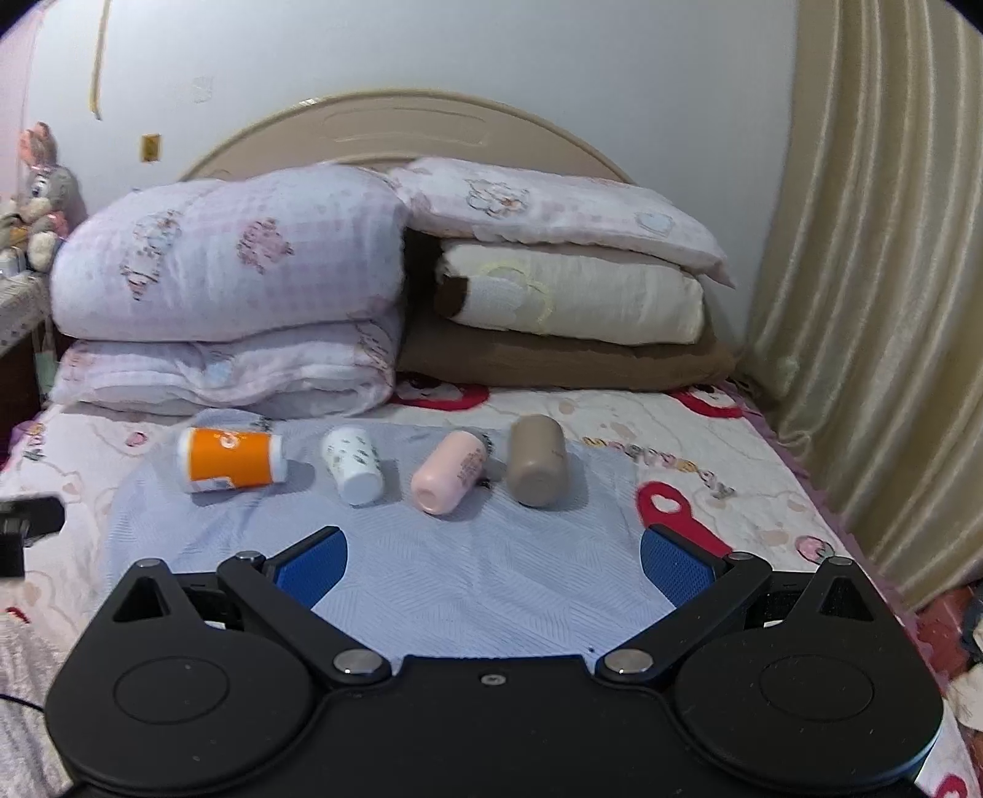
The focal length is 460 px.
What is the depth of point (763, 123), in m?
0.97
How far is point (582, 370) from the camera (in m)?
0.82
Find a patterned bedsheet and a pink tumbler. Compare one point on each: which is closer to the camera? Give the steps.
Patterned bedsheet: pixel (711, 480), depth ~ 67.5 cm
Pink tumbler: pixel (452, 469), depth ~ 52.2 cm
Compare the depths: 52.2 < 67.5
Closer: pink tumbler
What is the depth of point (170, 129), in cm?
85.1
